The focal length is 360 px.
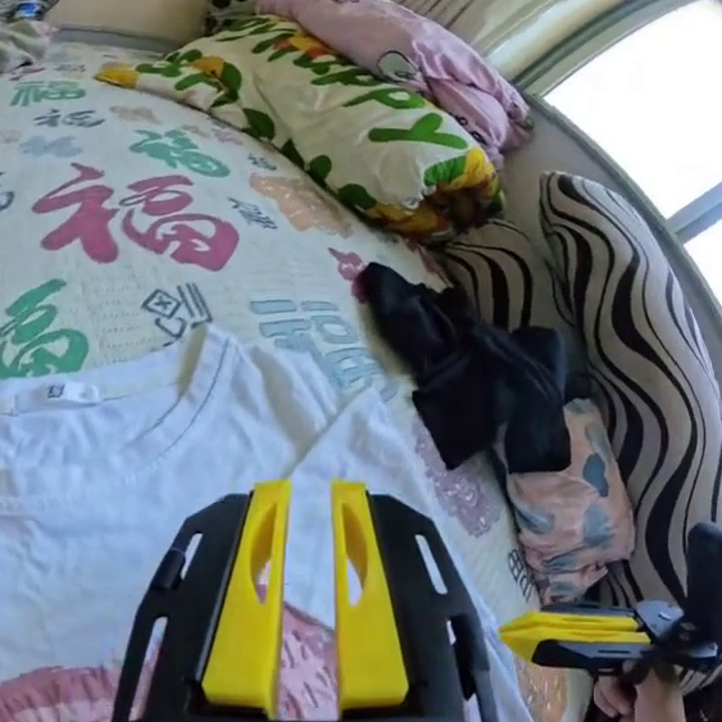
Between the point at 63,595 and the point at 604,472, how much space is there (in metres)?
0.602

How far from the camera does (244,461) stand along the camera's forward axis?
225mm

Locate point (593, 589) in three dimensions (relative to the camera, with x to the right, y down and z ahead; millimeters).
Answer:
(410, 340, 455)

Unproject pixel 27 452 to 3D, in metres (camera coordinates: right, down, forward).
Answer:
(-0.181, 0.035, 0.139)

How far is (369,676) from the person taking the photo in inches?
1.92

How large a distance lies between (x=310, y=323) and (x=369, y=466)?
0.159 metres

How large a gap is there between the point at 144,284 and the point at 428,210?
675mm

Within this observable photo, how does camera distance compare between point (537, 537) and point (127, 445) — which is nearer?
point (127, 445)

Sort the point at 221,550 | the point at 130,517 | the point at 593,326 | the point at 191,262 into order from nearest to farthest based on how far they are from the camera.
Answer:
the point at 221,550, the point at 130,517, the point at 191,262, the point at 593,326

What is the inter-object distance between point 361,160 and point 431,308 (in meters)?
0.365

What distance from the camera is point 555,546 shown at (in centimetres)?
38.4

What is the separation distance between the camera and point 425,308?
0.494m

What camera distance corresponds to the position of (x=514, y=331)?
50.5 cm

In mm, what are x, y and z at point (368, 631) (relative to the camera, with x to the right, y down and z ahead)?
(3, 54, 59)

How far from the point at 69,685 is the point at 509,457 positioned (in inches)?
19.20

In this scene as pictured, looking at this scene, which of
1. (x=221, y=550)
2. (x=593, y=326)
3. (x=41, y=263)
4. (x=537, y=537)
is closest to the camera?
(x=221, y=550)

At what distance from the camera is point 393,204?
2.220 ft

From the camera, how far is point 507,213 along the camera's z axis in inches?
35.06

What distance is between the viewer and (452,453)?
388mm

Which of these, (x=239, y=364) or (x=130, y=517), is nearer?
(x=130, y=517)

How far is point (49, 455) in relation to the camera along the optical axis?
14.6 cm

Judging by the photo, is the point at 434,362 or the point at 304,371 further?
the point at 434,362

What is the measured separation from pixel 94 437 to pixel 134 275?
0.516 ft
